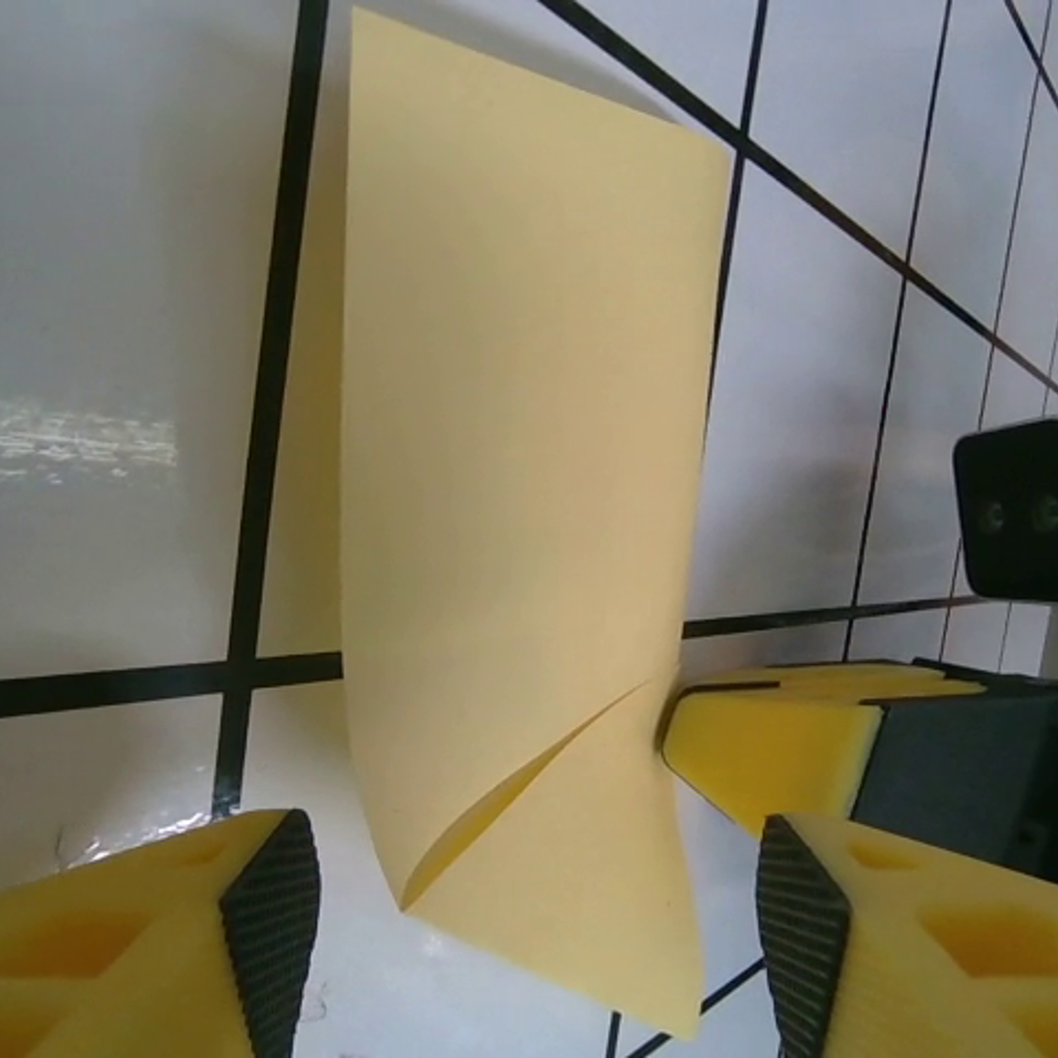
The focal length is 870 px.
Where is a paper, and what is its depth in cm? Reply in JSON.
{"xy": [536, 221], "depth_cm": 13.2}
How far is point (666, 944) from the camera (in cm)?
18.4
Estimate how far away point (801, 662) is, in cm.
23.5
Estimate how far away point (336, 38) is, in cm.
10.4
